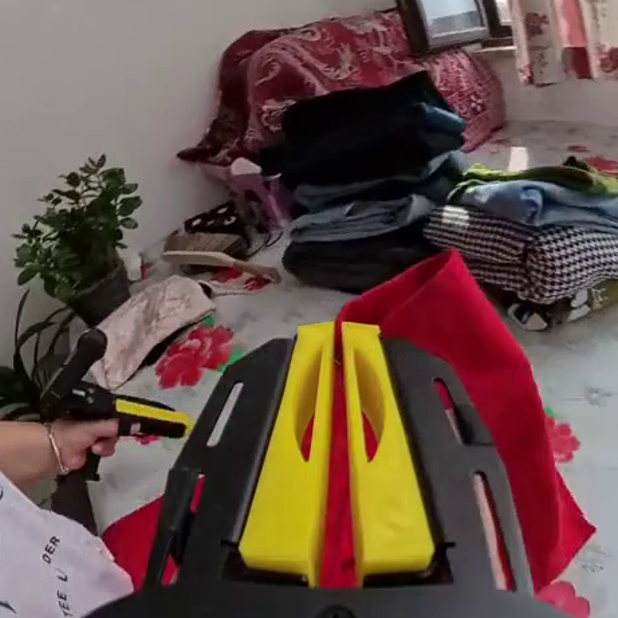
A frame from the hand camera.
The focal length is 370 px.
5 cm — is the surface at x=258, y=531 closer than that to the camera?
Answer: no
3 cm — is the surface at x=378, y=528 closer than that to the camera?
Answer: no
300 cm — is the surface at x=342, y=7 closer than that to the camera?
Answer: yes
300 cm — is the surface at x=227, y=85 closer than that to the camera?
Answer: yes
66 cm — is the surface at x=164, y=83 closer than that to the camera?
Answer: no
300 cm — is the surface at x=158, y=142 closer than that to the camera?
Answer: yes
